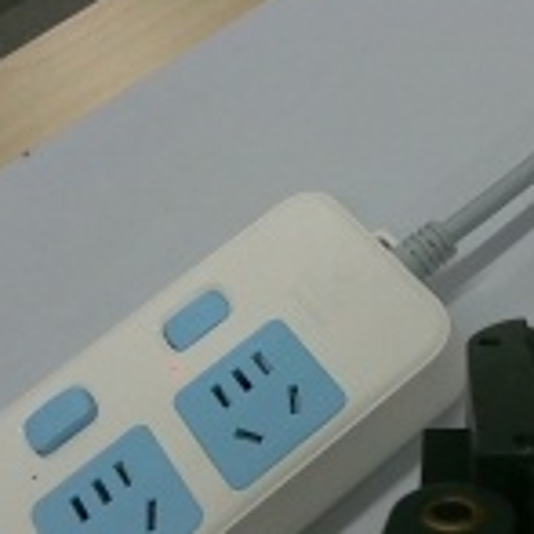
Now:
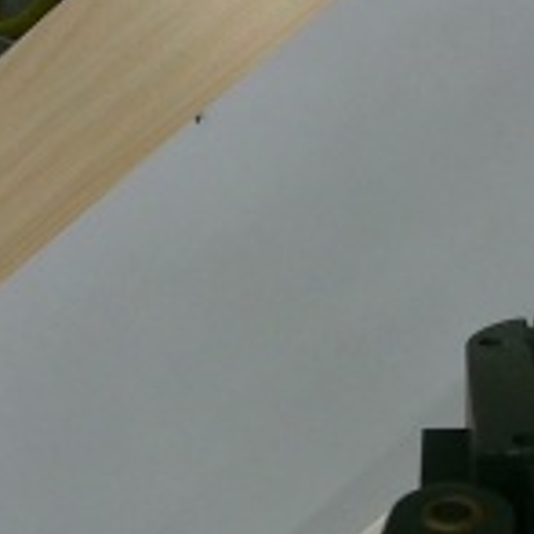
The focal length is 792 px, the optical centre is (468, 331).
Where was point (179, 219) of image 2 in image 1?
out of view
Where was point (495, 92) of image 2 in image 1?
[231, 135]
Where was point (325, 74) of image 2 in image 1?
[120, 126]
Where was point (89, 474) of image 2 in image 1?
out of view
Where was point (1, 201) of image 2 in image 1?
out of view
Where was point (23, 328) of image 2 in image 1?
out of view
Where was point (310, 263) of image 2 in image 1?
[87, 239]
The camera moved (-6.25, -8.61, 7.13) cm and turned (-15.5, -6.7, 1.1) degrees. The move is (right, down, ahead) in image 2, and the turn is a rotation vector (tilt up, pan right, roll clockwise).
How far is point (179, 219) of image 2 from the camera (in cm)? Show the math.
In image 1: out of view, so can't triangulate
Estimated depth ≈ 21.1 cm
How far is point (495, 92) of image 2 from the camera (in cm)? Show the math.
In image 1: (231, 135)
Lens distortion: small
With the camera's turn undone = (231, 135) rotated by (15.5, 6.7, -1.1) degrees = (303, -101)
Parallax in y = -101 - 92 = -193 px
Pixels from centre = -101 - 331 = -432 px
Depth = (focal length × move down - pixels from centre × move ahead) / parallax = (792 × (-8.61) - (-432) × 7.13) / (-193) = (-6819.12 - (-3080.16)) / (-193) = -3738.96 / (-193) = 19.4 cm
